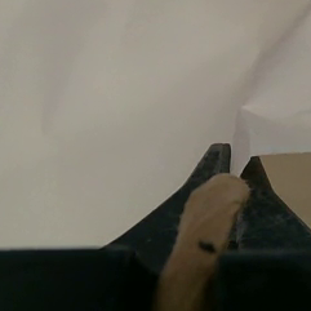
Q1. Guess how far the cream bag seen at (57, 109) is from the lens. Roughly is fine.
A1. ~36 cm

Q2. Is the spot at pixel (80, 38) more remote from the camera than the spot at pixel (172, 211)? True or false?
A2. true

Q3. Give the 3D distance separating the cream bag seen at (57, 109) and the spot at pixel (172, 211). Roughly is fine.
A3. ~27 cm

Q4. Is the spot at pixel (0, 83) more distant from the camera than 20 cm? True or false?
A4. true

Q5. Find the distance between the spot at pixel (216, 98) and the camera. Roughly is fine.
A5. ~34 cm

